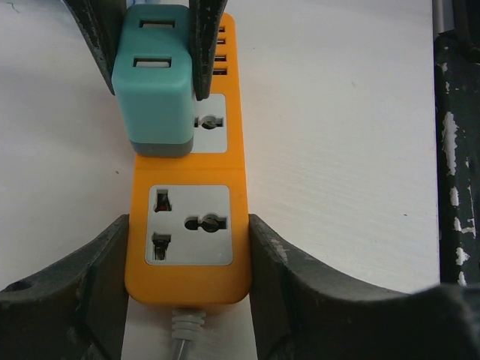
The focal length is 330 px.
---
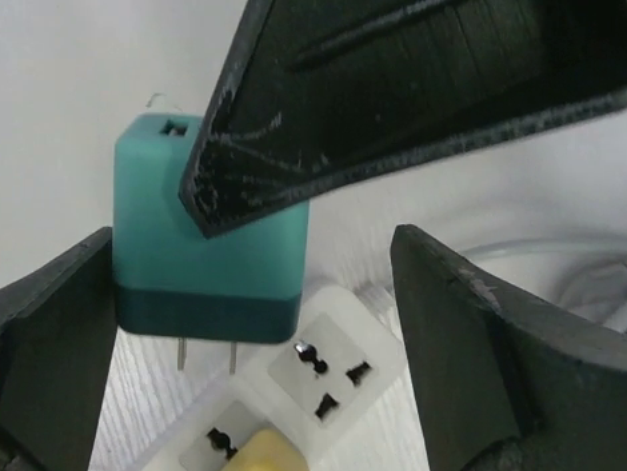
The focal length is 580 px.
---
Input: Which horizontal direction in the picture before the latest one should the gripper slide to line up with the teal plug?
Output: Left.
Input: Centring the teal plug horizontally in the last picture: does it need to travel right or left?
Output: Right.
